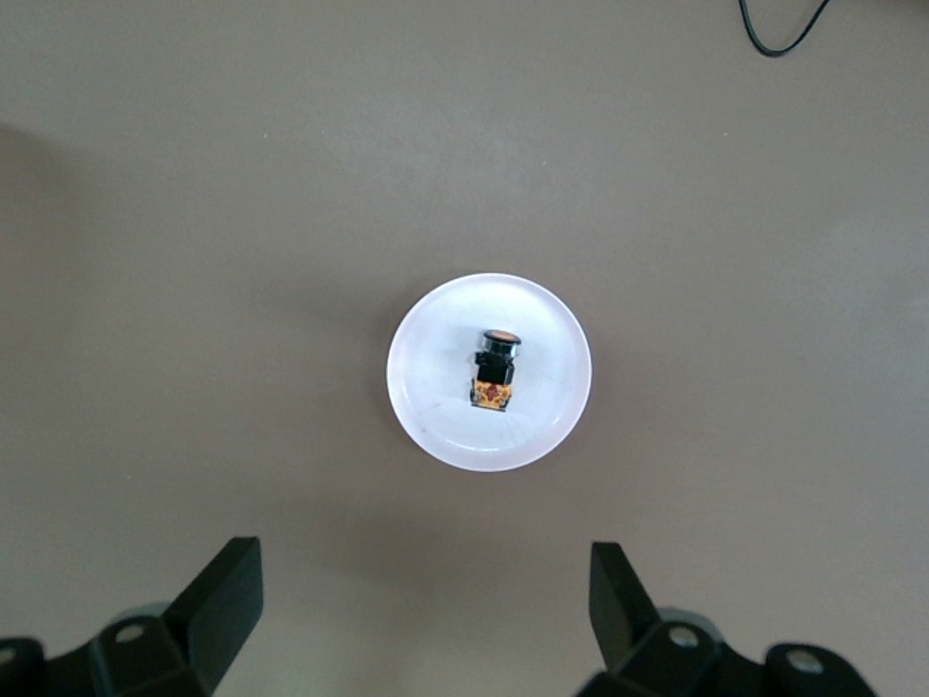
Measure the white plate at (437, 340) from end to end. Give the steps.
Real span ≈ 18.7 cm
Edges: (417, 443), (560, 301)
Apparent span = sqrt((560 - 417)^2 + (443 - 301)^2) = 202 px
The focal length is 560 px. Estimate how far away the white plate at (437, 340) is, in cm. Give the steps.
Distance from the camera = focal length * real span / apparent span = 560 * 18.7 / 202 = 51.8 cm
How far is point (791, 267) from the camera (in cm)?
51.2
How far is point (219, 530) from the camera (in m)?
0.554
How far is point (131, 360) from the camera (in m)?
0.515
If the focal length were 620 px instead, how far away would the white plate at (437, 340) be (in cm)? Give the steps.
Distance from the camera = focal length * real span / apparent span = 620 * 18.7 / 202 = 57.4 cm
